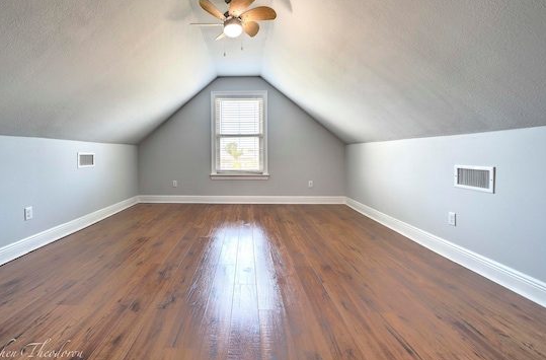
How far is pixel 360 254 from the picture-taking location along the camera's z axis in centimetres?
278

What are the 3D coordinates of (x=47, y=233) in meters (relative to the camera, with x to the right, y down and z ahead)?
(-2.40, 0.57, 2.87)

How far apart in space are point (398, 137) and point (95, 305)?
3458 mm

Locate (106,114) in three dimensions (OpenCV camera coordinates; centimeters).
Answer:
(-204, -81, 334)

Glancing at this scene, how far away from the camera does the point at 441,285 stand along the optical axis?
2142 millimetres

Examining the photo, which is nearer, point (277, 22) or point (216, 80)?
point (277, 22)

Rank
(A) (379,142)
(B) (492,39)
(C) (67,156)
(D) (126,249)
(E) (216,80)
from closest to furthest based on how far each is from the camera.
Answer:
1. (B) (492,39)
2. (D) (126,249)
3. (C) (67,156)
4. (A) (379,142)
5. (E) (216,80)

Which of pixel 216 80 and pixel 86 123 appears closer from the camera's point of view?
pixel 86 123

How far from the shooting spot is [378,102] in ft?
9.99

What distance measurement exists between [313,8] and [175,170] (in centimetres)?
389

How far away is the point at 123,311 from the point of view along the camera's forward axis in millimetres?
1673

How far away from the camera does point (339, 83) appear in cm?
321

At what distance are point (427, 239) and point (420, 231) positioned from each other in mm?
146

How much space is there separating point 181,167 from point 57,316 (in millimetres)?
3890

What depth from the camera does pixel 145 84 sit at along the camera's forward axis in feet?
11.1

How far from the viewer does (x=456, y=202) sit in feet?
8.62

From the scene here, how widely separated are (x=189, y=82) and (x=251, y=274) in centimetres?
333

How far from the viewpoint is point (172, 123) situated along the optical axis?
17.2ft

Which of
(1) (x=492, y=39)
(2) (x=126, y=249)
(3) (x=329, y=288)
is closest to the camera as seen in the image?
(1) (x=492, y=39)

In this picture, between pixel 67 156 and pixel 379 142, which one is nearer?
pixel 67 156

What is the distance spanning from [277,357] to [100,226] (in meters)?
3.22

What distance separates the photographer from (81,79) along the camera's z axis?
2.43 m

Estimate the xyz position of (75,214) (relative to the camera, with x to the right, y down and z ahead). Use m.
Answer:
(-2.48, 0.43, 3.41)
